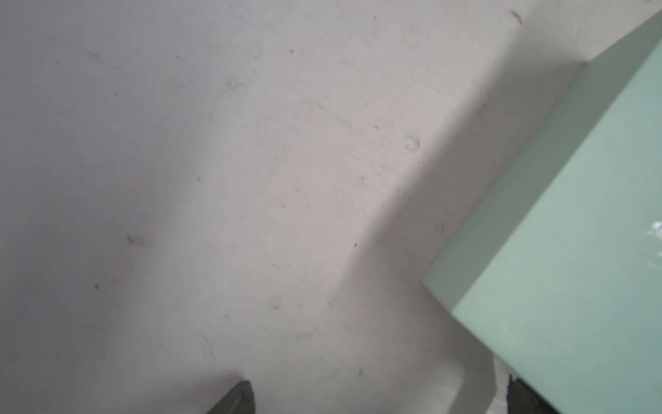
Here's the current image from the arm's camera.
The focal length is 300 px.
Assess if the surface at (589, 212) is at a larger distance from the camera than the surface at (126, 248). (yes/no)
No.

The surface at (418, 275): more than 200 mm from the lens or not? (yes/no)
No.

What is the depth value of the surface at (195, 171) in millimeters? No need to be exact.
96

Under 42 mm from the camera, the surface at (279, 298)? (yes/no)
No.

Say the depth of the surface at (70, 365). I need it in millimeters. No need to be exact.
99

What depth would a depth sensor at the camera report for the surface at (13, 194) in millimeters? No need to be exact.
99

